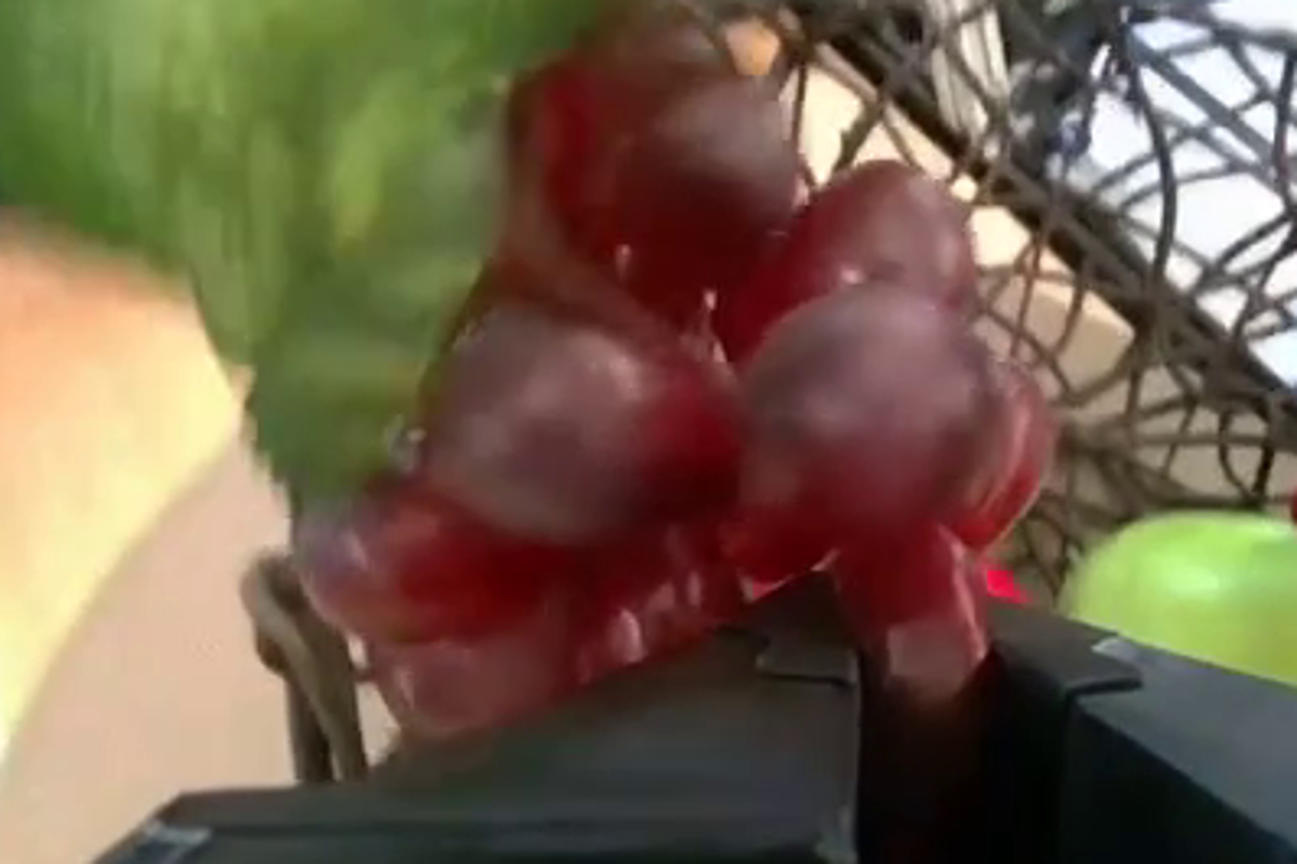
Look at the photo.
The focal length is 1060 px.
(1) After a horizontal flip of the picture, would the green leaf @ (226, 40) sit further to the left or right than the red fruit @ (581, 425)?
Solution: right
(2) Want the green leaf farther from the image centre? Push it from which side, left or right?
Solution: right
